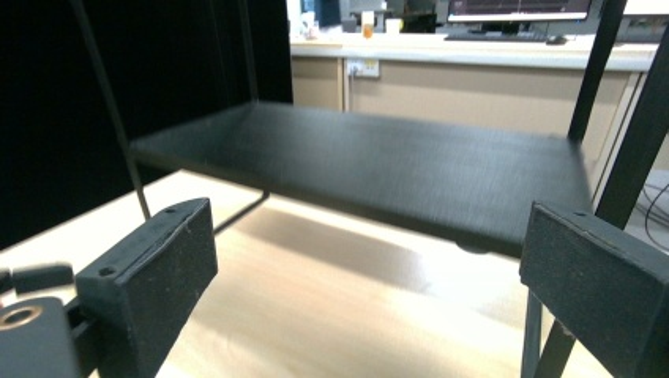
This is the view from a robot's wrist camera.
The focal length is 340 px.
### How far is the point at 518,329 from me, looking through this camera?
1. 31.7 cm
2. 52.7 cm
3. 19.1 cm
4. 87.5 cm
1. 31.7 cm

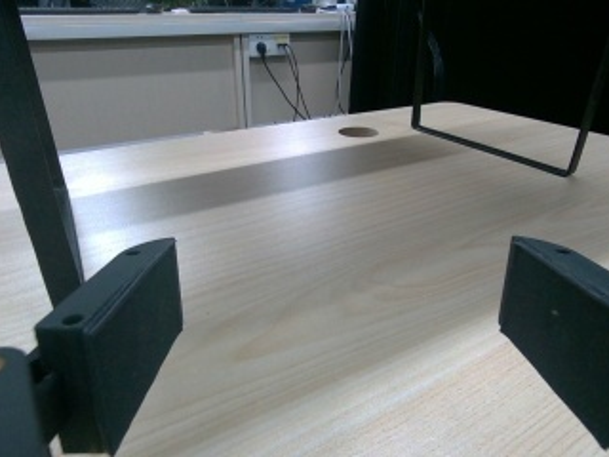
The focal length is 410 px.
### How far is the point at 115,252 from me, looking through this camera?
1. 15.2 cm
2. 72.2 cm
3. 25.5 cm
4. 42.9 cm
3. 25.5 cm

